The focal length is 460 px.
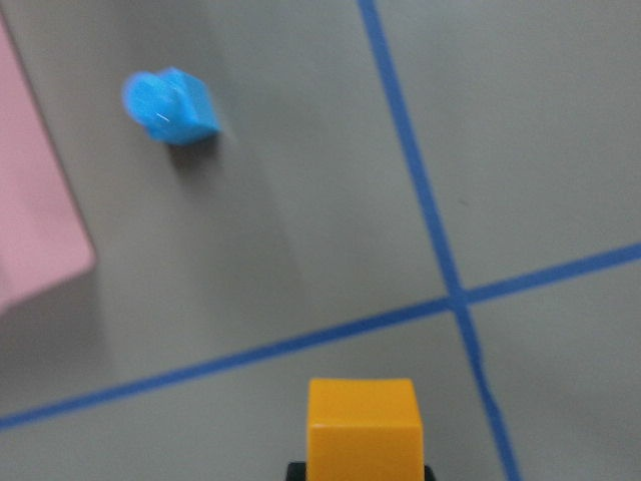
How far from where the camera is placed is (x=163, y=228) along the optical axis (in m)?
0.31

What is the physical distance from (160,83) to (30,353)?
227mm

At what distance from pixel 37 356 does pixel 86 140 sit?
16.4cm

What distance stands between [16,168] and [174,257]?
0.13m

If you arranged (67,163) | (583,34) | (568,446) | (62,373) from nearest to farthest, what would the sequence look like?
1. (583,34)
2. (568,446)
3. (67,163)
4. (62,373)

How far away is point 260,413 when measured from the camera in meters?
0.32

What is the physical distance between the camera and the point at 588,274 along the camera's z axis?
0.28m

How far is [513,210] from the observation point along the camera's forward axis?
11.00 inches

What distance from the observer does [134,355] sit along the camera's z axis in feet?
1.08

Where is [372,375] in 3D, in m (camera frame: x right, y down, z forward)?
(0.033, 0.090, 0.307)

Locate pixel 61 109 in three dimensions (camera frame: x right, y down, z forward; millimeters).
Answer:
(-176, -88, 313)

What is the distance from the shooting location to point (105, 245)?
322mm

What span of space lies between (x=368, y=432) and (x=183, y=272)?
22.3cm

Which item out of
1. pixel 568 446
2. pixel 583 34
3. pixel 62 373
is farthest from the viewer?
pixel 62 373

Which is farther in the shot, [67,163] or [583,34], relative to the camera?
[67,163]

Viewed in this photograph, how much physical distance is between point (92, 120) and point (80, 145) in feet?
0.06

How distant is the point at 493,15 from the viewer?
26.6cm

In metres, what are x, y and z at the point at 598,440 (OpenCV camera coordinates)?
(0.174, 0.127, 0.290)

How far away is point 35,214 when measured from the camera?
0.33 meters

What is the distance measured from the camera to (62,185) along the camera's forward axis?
0.32 m

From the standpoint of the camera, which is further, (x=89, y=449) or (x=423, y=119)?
(x=89, y=449)

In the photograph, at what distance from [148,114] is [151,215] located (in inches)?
2.97

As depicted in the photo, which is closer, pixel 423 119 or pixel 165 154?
pixel 423 119
